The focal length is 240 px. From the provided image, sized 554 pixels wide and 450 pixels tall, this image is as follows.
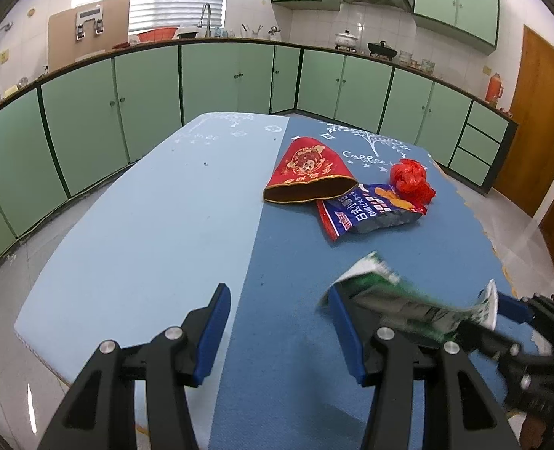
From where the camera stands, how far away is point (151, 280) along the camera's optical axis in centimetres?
16.5

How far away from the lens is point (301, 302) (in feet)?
0.530

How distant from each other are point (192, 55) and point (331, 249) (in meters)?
1.563

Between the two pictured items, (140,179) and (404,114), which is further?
(404,114)

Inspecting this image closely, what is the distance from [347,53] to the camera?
1672 millimetres

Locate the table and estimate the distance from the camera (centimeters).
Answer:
[145, 230], 20.5 centimeters

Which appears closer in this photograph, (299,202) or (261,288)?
(261,288)

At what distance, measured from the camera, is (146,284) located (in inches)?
6.35

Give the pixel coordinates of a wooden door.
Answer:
(538, 116)

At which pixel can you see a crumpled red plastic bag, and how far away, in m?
(410, 179), 0.249 m

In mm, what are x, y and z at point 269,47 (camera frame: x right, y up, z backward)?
(-69, 1517, -1572)

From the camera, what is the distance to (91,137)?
2.982 feet

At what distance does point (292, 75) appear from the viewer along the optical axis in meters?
2.023

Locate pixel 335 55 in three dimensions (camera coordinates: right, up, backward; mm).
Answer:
(544, 1619, -1738)

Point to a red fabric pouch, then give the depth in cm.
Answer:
(309, 173), 24.0 cm

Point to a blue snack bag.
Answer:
(370, 211)

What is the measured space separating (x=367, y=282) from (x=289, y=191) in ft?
0.449

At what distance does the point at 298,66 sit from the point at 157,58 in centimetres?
153.2

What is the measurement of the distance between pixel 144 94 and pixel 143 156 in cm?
40.2

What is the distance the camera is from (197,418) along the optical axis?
0.093 meters

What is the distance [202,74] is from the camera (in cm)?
127.7

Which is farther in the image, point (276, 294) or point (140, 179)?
point (140, 179)
